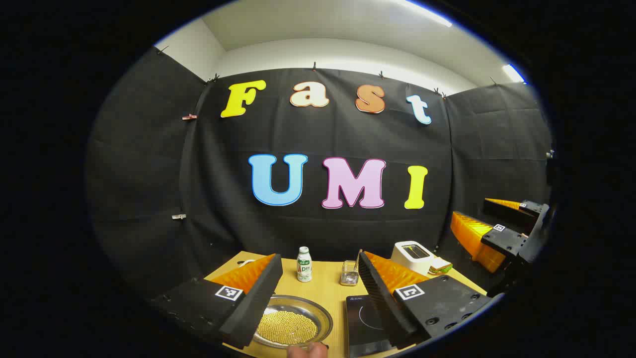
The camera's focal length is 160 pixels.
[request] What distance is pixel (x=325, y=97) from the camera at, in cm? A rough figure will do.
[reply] 82 cm.
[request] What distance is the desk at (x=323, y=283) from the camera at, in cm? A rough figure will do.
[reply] 55 cm.
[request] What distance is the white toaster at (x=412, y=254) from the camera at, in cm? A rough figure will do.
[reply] 49 cm.
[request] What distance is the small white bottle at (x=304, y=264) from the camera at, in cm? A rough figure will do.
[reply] 56 cm.
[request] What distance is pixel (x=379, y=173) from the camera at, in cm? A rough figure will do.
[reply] 84 cm.
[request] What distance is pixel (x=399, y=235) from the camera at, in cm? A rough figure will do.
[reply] 82 cm.
